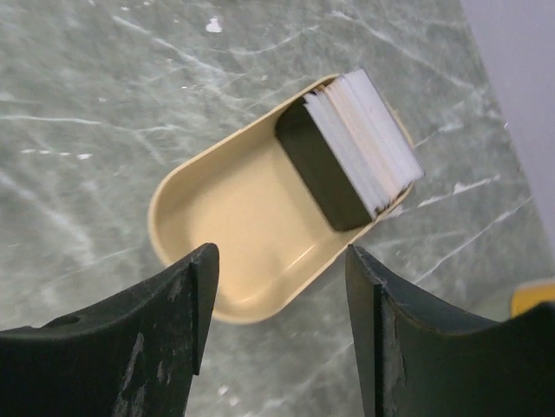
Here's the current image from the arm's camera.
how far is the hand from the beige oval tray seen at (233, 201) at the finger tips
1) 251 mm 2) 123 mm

2)

